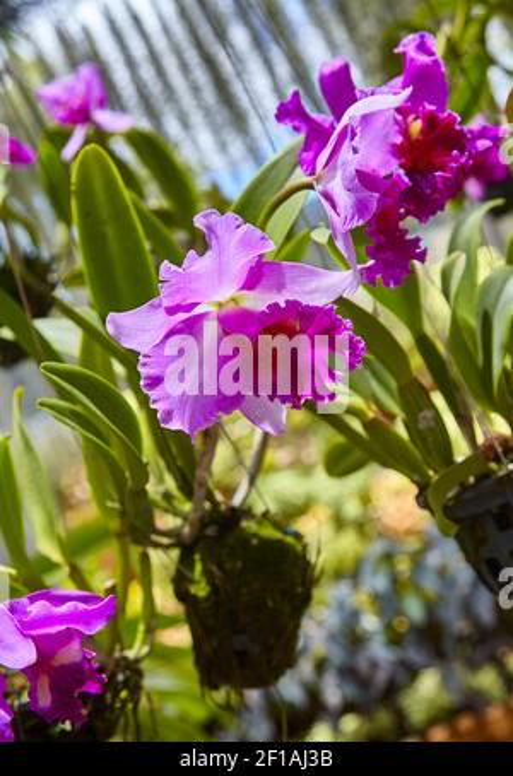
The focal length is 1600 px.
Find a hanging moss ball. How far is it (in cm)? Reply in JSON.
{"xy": [243, 600], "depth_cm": 100.3}
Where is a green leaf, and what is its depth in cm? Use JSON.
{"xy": [36, 489], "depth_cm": 106.5}
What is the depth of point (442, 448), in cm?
98.0
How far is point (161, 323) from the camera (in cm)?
79.5
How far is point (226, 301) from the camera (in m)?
0.796
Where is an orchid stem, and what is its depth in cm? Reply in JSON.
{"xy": [200, 486], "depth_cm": 99.6}
